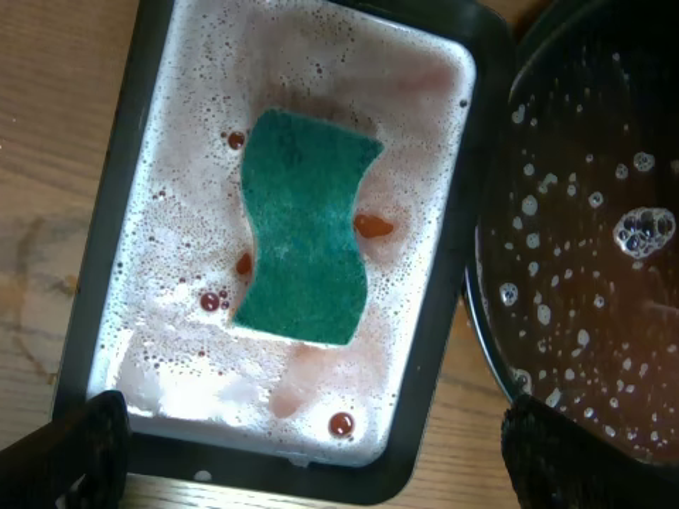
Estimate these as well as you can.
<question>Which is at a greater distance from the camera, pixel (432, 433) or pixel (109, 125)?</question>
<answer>pixel (432, 433)</answer>
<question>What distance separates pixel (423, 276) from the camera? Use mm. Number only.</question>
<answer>279</answer>
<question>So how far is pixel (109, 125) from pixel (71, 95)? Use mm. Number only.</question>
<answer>24</answer>
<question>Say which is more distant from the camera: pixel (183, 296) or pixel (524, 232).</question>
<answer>pixel (524, 232)</answer>
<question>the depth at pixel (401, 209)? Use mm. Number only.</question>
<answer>273</answer>
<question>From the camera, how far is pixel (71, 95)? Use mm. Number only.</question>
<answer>236</answer>
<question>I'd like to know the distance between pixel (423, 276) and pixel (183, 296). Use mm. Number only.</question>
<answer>140</answer>
